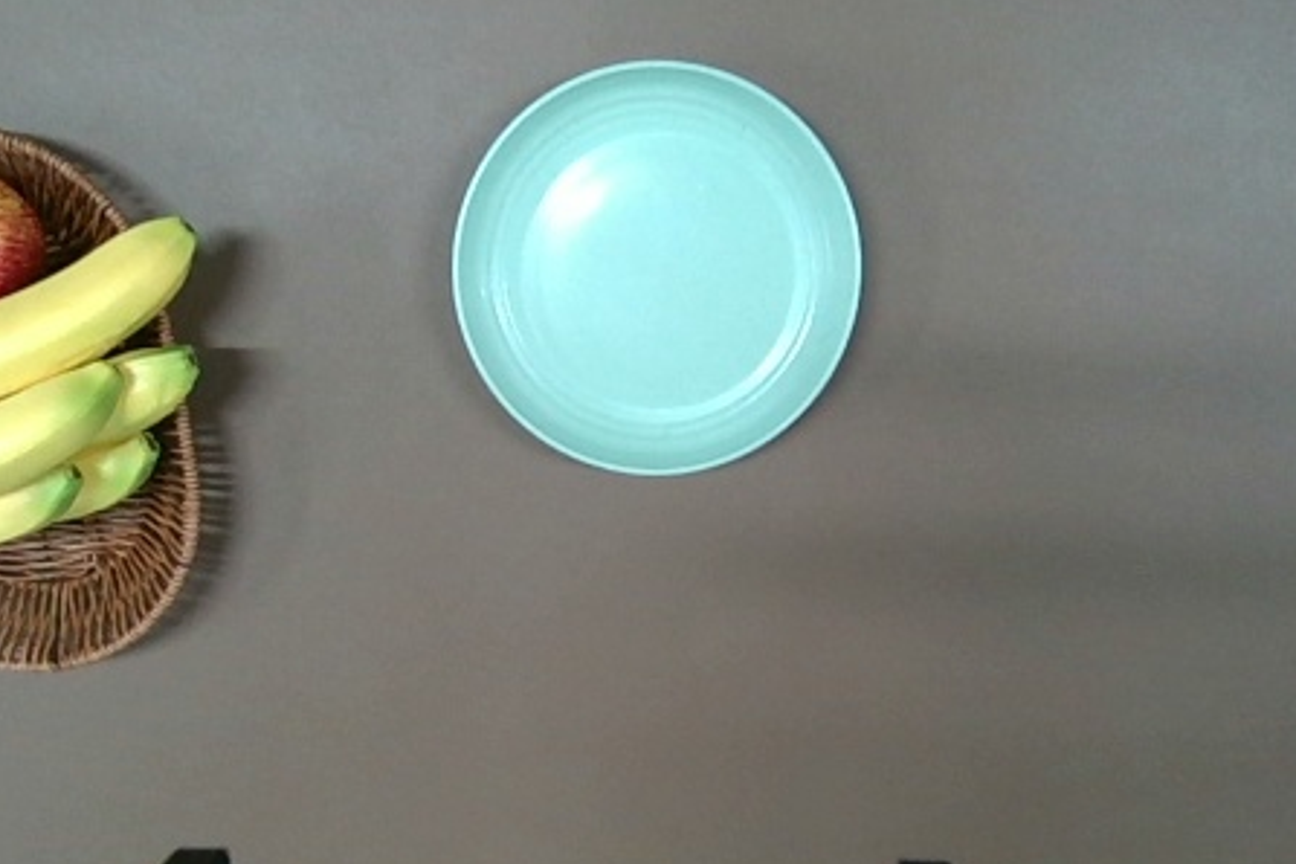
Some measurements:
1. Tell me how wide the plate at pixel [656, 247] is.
Approximately 19.8 cm
